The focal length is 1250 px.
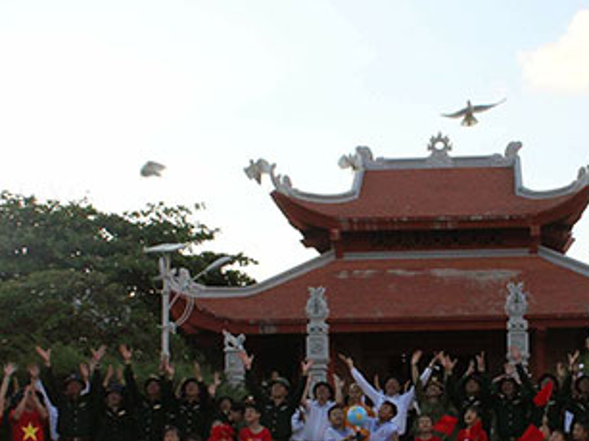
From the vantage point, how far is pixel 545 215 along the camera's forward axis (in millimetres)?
29937

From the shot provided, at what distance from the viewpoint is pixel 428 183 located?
32.4 meters

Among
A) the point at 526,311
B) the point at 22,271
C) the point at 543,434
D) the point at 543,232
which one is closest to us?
the point at 543,434

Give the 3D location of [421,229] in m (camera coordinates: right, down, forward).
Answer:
(3.09, 0.21, 30.40)

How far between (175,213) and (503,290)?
55.1 feet

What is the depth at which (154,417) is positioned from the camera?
43.8 feet

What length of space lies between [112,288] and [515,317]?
471 inches

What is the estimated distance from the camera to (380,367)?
98.8ft

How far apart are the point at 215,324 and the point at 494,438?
15.8m

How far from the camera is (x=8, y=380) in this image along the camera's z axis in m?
13.5

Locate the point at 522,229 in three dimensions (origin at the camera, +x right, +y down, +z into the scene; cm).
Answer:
(560, 21, 3042)

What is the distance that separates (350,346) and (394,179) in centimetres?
533

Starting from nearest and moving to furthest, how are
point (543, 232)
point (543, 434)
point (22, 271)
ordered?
point (543, 434) → point (543, 232) → point (22, 271)

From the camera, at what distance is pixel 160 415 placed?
13.4 metres

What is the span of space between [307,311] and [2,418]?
12.4m

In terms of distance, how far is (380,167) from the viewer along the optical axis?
3307cm

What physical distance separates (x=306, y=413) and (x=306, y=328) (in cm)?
1440

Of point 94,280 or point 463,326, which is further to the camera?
point 94,280

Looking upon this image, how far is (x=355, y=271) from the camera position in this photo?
99.7ft

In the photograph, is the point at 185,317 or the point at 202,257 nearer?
the point at 185,317

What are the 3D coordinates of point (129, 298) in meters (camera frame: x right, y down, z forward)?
(-4.64, 2.19, 35.89)

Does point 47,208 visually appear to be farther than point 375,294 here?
Yes

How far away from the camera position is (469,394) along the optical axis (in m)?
13.0
